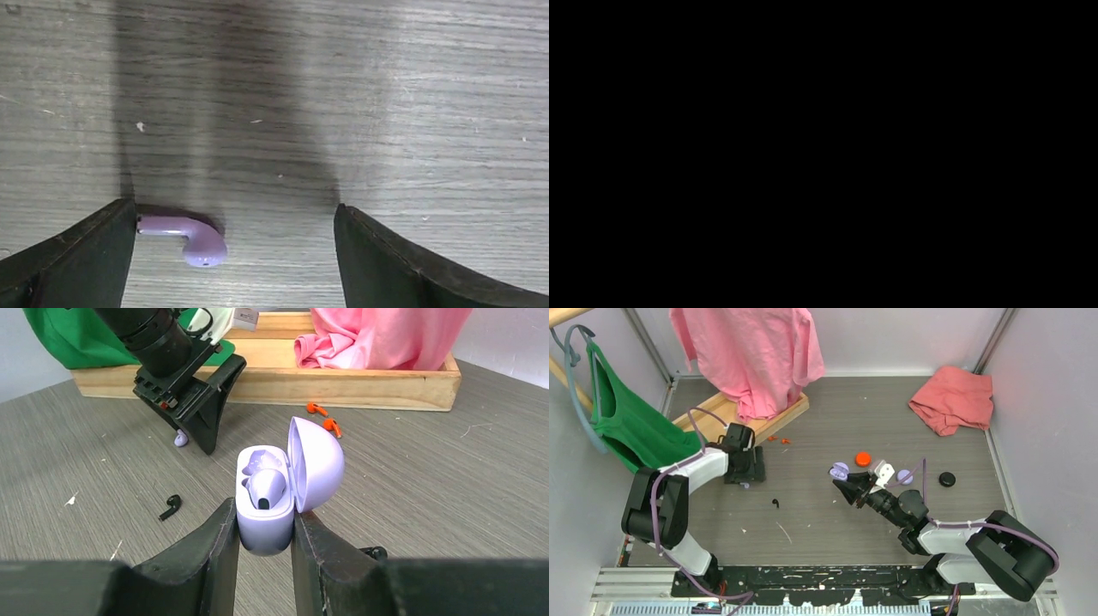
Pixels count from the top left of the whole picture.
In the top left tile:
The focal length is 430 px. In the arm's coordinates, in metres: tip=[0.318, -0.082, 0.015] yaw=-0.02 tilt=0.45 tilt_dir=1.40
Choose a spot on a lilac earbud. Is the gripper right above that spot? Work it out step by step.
Lilac earbud: pixel (203, 242)
Where the gripper would land: (232, 206)
Error right in the picture: about -0.011 m
Error up in the picture: about -0.012 m
Picture right, in the arm's axes = (cos(yaw), sin(yaw)) = (cos(-0.02), sin(-0.02)) = (1.000, -0.020)
Picture up, in the arm's axes = (-sin(yaw), cos(yaw)) = (0.020, 1.000)
Move = error right * picture right + error up * picture up = -0.011 * (1.000, -0.020) + (-0.012) * (0.020, 1.000) = (-0.011, -0.012) m
Target = tip + move = (0.318, -0.082) + (-0.011, -0.012) = (0.307, -0.094) m
Distance to move = sqrt((-0.011)^2 + (-0.012)^2) = 0.016 m
Lined up (within 0.02 m)? 0.016 < 0.02, so yes
